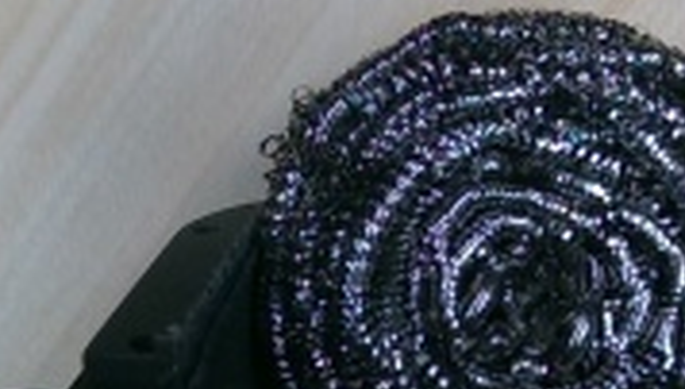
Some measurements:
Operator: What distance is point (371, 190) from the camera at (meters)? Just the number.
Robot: 0.075
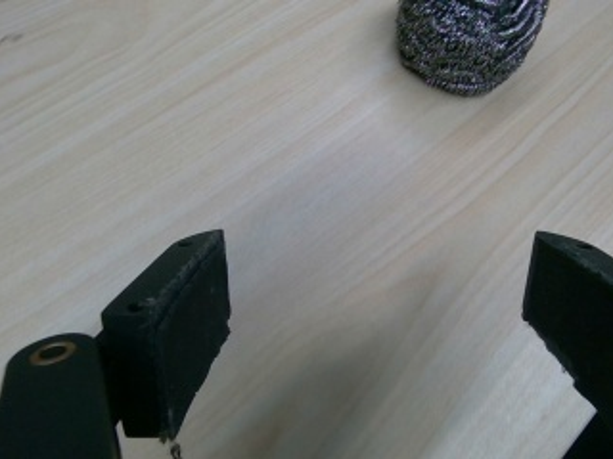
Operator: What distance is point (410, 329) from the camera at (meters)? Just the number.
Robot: 0.143
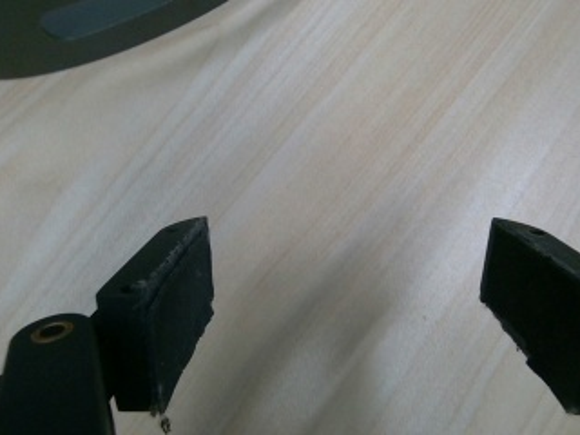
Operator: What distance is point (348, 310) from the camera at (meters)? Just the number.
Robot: 0.136
